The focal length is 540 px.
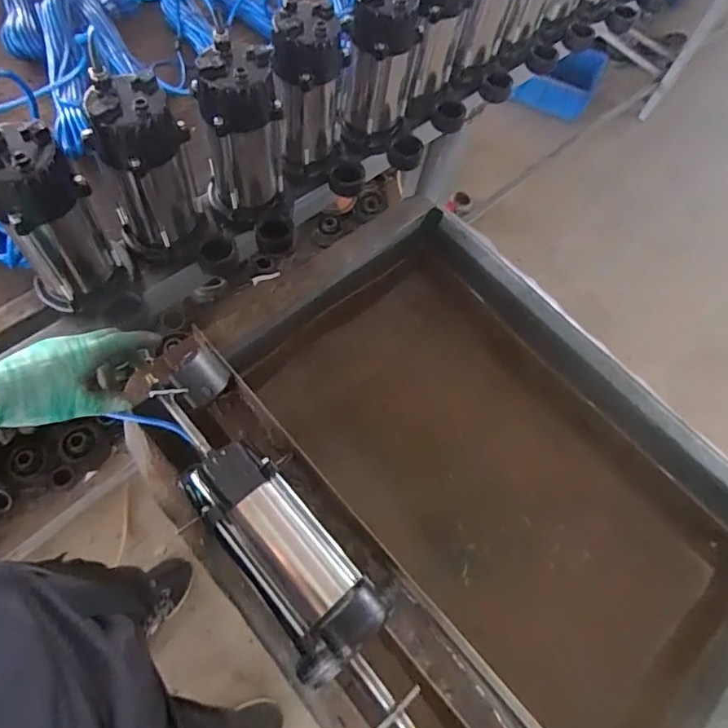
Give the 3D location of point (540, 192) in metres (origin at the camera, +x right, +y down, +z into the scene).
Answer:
(0.566, -0.550, 1.716)

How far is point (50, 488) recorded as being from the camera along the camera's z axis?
1.325 metres

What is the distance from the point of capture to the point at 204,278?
0.722 metres

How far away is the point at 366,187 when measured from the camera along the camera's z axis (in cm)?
169.5

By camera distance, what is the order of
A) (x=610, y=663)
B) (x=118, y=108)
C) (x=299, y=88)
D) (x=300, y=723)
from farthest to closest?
(x=300, y=723) > (x=610, y=663) > (x=299, y=88) > (x=118, y=108)

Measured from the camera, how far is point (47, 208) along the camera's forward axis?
0.547m

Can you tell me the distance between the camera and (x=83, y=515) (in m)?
1.287

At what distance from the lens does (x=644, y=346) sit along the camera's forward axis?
1744mm

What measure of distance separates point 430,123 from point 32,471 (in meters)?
1.213

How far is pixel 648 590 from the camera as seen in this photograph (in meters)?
0.771

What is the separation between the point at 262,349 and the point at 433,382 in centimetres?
25.6

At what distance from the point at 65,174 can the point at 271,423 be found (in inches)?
14.16

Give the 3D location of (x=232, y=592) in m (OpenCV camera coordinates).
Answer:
(-0.142, 0.245, 0.593)

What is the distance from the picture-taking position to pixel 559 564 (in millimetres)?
802

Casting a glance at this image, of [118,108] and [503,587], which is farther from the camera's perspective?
[503,587]

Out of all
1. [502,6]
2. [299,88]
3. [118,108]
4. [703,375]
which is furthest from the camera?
[703,375]

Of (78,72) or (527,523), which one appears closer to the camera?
(78,72)

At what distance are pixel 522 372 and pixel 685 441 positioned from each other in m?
0.230

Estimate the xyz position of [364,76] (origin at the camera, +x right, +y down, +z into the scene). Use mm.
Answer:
(1, -402, 731)

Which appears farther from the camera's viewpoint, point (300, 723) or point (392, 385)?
point (300, 723)

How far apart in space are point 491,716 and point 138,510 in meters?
0.995

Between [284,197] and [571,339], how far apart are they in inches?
18.23

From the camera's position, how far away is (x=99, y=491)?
1.188 m
